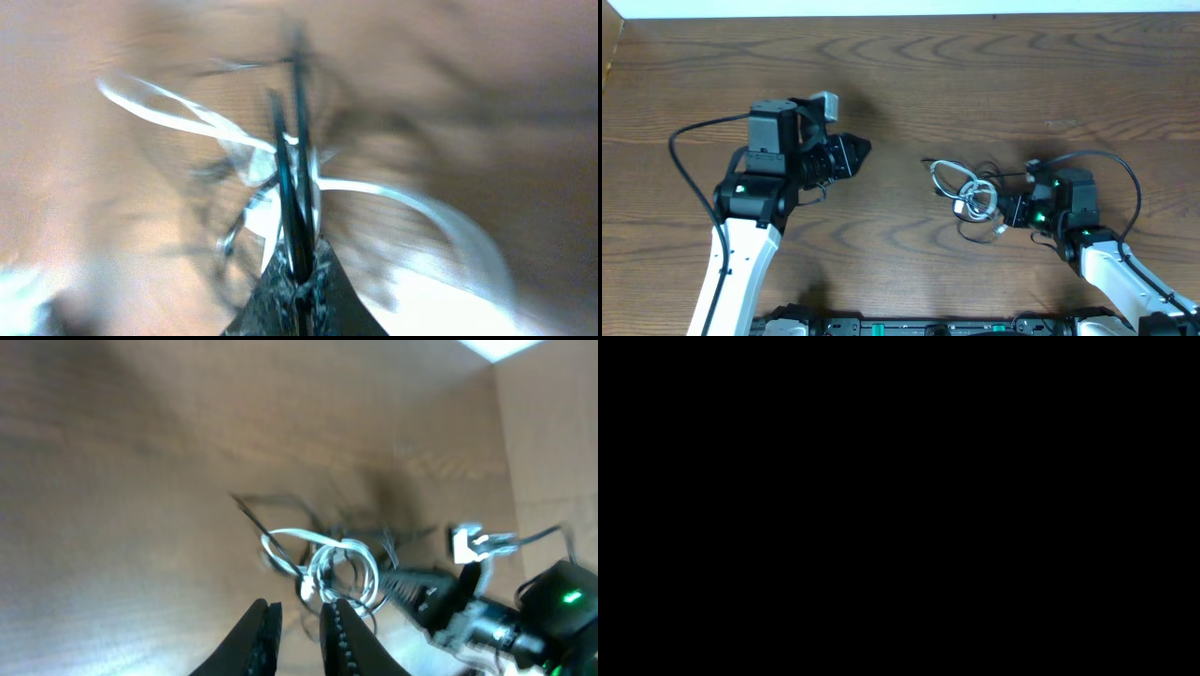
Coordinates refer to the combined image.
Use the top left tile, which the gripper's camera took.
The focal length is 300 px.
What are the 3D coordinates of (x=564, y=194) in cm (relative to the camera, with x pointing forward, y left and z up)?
(9.8, -8.8, -0.9)

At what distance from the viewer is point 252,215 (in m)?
0.21

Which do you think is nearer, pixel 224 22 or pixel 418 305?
pixel 418 305

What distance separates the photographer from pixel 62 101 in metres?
0.72

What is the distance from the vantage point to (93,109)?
516 millimetres

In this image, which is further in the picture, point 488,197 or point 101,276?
point 101,276

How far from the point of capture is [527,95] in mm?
108

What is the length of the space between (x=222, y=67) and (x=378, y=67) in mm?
146

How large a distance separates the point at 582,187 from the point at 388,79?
0.08 metres

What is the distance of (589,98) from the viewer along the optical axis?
0.318ft

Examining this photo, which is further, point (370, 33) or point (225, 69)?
point (225, 69)

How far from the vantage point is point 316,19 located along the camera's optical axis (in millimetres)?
182

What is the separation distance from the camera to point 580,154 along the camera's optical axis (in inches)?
3.81

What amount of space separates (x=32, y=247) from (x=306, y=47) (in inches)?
35.73

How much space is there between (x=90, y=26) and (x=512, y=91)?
0.75 metres

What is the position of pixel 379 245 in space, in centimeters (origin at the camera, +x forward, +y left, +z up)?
(14.0, -3.9, -3.7)

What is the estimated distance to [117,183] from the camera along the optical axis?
1.295 ft
